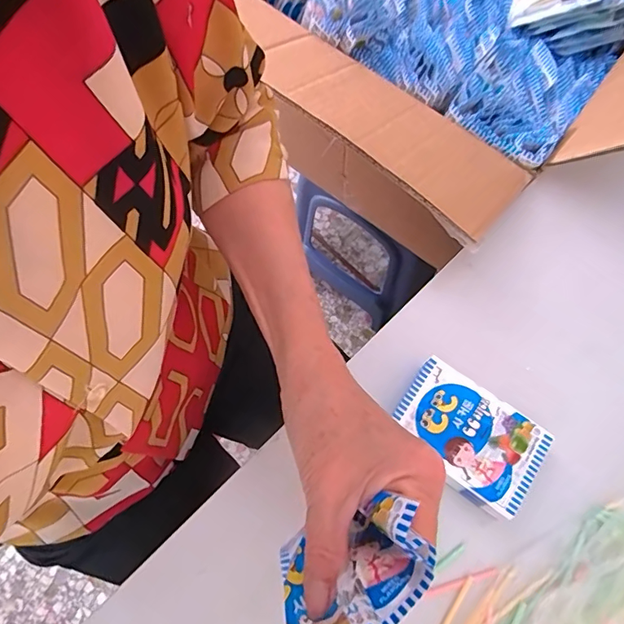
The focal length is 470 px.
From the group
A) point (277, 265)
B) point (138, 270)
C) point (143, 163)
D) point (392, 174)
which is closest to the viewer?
point (143, 163)

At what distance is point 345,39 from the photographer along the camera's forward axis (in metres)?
0.455

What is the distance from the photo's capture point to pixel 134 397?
28.0 centimetres

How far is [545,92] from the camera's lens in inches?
18.11

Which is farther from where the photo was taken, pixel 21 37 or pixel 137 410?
pixel 137 410

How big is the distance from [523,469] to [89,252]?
31.3 centimetres

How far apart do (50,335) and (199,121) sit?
0.483 ft

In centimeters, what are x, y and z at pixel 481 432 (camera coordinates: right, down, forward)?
(12.3, 8.8, 34.3)

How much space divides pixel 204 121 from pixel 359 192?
1.248ft

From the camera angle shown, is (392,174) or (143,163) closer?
(143,163)

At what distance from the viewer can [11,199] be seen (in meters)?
0.188

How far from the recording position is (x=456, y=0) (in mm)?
527

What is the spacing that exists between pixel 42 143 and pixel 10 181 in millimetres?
19

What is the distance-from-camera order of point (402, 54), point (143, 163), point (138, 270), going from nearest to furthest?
point (143, 163), point (138, 270), point (402, 54)

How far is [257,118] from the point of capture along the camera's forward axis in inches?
12.65

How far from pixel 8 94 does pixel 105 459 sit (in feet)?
0.851

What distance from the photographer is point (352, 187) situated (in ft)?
2.107

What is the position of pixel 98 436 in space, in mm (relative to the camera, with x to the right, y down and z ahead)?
(-130, 76, 288)

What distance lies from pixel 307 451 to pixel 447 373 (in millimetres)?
170

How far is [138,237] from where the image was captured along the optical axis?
0.232 meters

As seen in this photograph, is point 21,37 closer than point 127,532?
Yes

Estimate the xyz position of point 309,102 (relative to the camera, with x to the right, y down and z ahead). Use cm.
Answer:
(-0.2, -17.2, 38.7)

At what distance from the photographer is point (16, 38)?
163mm
